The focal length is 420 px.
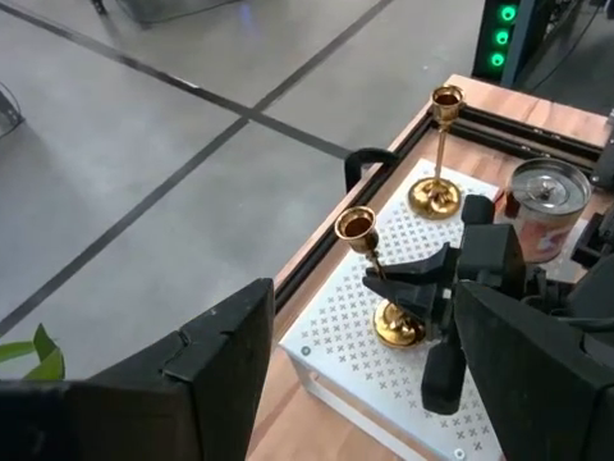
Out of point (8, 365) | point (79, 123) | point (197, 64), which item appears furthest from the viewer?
point (197, 64)

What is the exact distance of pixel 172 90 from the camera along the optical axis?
266.4 cm

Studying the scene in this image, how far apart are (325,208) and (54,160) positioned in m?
1.603

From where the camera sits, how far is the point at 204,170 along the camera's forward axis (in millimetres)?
2148

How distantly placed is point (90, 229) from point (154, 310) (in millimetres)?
620

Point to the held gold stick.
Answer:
(357, 229)

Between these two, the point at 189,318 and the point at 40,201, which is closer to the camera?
the point at 189,318

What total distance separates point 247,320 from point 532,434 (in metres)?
0.057

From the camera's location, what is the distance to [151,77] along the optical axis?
2.781m

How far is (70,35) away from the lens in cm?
332.7

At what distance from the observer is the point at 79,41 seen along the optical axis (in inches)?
127.12

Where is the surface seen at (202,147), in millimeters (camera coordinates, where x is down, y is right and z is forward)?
(-444, -558, 2267)

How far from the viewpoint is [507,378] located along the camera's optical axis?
0.260 feet

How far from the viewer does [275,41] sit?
2.850 meters

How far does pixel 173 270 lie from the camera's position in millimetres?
1786

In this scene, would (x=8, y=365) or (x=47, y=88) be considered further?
(x=47, y=88)

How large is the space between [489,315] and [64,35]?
13.453ft

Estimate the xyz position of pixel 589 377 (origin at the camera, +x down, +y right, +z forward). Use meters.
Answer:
(0.021, 0.041, 0.058)
